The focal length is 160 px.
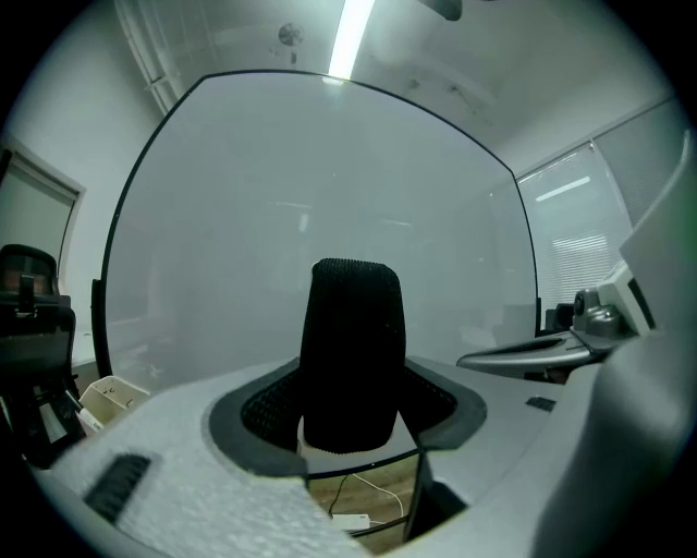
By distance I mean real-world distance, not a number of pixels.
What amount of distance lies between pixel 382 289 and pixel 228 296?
7.53 inches

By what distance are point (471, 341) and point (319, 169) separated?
0.42 m

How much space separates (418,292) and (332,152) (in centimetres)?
26.7

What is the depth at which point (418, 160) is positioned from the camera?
0.924 ft

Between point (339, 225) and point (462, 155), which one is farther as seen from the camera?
point (462, 155)

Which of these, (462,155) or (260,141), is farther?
(462,155)

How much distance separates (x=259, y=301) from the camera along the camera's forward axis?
189 mm

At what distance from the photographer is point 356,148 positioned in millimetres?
241

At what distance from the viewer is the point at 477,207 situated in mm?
325

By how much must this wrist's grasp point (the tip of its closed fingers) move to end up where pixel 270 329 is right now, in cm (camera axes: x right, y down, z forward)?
(-10.7, 1.1, 8.0)

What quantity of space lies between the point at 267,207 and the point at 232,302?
0.13m

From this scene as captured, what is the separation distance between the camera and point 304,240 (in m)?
0.21

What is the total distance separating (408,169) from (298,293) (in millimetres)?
295

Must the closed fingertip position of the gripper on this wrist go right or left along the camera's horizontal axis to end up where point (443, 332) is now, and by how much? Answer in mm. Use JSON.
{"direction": "right", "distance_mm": 154}

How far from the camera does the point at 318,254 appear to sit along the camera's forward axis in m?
0.21

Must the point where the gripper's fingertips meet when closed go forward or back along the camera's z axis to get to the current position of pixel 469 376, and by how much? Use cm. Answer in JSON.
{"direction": "back", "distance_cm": 4.5}

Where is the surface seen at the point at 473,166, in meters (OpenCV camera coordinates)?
(0.357, -0.324, 0.352)

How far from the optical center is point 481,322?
0.29 meters

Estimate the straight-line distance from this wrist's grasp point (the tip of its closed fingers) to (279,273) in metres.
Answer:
0.14

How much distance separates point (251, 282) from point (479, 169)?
63.7cm

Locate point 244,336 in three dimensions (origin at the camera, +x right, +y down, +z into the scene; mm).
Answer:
(-132, 73, 180)

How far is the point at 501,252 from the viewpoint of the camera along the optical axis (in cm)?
34.0

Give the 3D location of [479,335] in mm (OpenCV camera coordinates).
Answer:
(276, 120, 284)

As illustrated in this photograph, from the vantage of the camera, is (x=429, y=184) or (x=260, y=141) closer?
(x=260, y=141)

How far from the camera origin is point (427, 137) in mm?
305
